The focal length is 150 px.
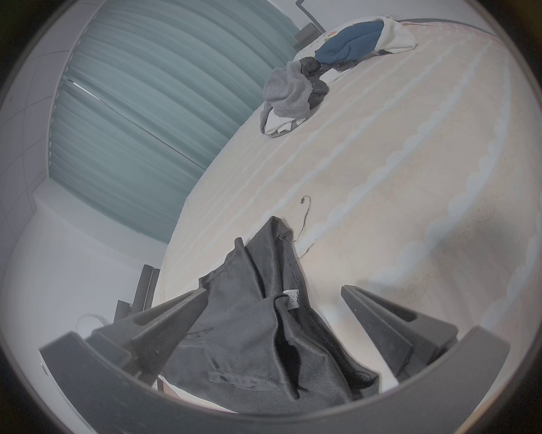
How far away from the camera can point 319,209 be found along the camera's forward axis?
165 mm

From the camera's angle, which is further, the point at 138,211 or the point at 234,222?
the point at 138,211

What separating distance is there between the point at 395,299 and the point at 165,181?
2.00m

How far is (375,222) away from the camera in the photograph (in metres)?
0.11

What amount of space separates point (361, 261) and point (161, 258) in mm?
2746

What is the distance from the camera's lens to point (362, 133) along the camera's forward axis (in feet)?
0.53

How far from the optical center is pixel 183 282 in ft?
1.33

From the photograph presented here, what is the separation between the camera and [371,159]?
0.14 meters

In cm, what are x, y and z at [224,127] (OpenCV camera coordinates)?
(-43.7, -85.2, 121.4)

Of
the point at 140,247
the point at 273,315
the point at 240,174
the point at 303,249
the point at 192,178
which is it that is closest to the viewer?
the point at 273,315

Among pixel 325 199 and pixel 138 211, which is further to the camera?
pixel 138 211

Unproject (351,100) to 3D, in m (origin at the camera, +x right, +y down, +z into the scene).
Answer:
(0.150, -0.216, 0.204)

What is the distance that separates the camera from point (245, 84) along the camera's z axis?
99.1 cm

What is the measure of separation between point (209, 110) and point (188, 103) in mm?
209

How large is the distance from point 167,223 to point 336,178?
2.46m

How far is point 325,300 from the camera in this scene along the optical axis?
0.377 feet

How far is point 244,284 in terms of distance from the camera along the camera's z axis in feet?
0.60

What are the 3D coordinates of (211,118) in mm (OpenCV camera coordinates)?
(-548, -914, 1132)

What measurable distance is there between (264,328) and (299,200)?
0.510 feet

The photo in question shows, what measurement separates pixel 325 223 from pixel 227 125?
1.44 meters

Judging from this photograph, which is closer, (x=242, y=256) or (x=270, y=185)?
(x=242, y=256)

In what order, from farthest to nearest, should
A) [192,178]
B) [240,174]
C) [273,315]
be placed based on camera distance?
1. [192,178]
2. [240,174]
3. [273,315]

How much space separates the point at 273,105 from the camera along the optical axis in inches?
11.91
